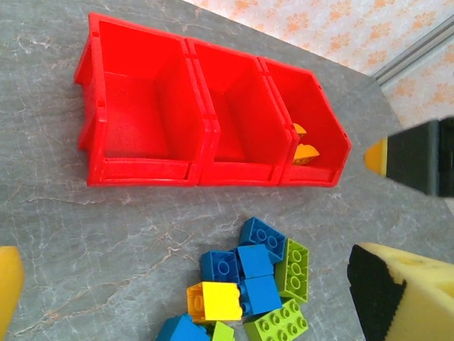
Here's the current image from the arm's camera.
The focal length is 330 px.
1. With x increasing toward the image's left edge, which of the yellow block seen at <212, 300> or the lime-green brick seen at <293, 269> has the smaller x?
the lime-green brick
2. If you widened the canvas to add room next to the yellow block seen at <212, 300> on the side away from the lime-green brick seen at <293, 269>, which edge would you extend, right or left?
left
